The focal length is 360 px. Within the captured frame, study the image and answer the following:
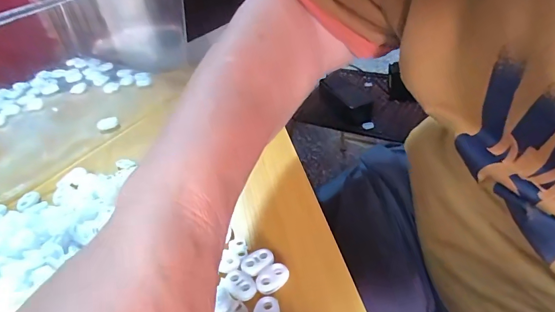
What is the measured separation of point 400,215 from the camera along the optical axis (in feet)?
1.014

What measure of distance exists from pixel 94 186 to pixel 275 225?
0.520 ft

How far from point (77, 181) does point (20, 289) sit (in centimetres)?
13.5

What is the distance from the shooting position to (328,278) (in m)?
0.228

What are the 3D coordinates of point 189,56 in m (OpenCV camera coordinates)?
(-0.214, -0.242, 0.876)

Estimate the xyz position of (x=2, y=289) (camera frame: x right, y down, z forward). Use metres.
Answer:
(-0.158, 0.077, 0.206)

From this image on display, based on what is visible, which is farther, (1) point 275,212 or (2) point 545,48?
(1) point 275,212

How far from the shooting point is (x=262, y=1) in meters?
0.243

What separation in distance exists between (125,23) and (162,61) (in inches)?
5.92

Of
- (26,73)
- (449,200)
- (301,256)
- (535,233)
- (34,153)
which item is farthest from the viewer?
(26,73)

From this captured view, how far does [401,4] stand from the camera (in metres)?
0.221

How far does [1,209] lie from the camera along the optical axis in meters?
0.295

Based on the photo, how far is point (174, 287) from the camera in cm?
12.5

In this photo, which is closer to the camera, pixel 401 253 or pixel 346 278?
pixel 346 278

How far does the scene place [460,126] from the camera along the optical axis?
0.256 meters

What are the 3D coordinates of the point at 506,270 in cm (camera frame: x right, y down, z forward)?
(14.4, 7.2, 22.6)

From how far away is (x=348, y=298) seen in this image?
21.4cm

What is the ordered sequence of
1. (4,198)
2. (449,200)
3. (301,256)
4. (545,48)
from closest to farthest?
1. (545,48)
2. (301,256)
3. (449,200)
4. (4,198)

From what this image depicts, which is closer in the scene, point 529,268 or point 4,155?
point 529,268

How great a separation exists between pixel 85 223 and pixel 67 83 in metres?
0.340

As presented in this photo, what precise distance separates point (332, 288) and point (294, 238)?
0.156 feet

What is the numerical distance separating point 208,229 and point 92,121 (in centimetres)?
33.1

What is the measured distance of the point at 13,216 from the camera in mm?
277
